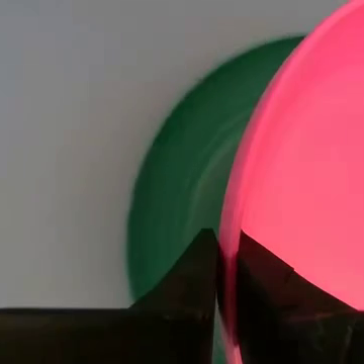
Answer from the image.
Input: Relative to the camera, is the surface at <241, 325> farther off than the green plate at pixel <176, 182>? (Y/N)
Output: N
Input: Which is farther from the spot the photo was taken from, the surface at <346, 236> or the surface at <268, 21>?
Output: The surface at <268, 21>.
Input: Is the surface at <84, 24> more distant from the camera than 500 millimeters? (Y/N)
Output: N
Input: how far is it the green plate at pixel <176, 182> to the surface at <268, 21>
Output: Estimated: 130 millimeters.
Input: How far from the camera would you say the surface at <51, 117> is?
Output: About 210 millimeters from the camera.
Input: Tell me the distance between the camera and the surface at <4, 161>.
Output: The surface at <4, 161> sits about 206 millimeters away.
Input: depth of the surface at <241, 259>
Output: It's about 82 millimeters away.
